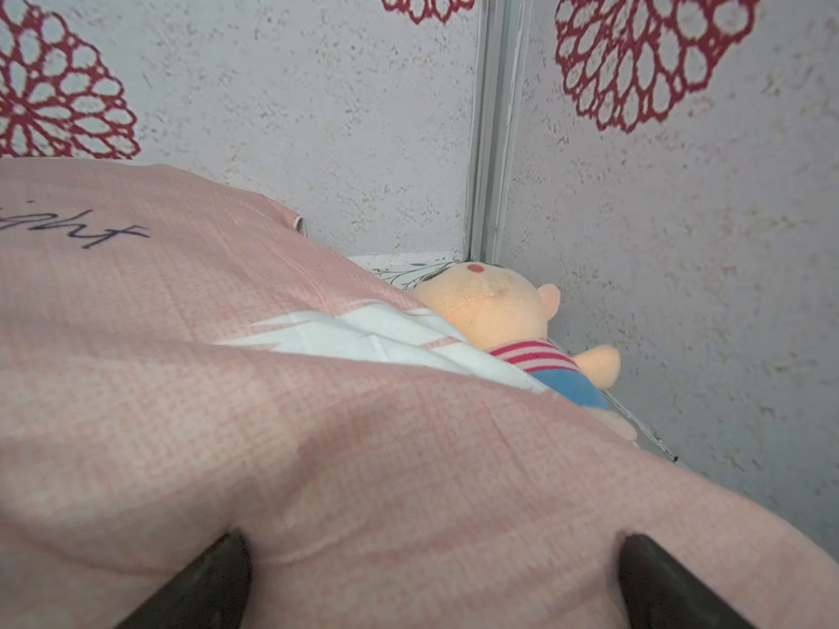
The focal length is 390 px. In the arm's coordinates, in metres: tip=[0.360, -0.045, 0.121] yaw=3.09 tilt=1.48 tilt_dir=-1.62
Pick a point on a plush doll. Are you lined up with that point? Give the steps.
Plush doll: pixel (509, 317)
Spot straight below the gripper: (438, 561)
Gap right in the image ≈ 0.043 m
Gap up in the image ≈ 0.152 m
Image right, in the arm's axes = (cos(yaw), sin(yaw)) = (cos(3.09), sin(3.09)) = (-0.999, 0.052)
Image up, in the arm's axes = (-sin(yaw), cos(yaw)) = (-0.052, -0.999)
Move = gap right · image right + gap up · image up = 0.043 · (-0.999, 0.052) + 0.152 · (-0.052, -0.999) = (-0.051, -0.150) m
Target = tip + move = (0.360, -0.045) + (-0.051, -0.150) = (0.309, -0.195) m
Distance to move = √((-0.051)² + (-0.150)²) = 0.158 m
Lined up (within 0.02 m)? 0.158 ≥ 0.02, so no
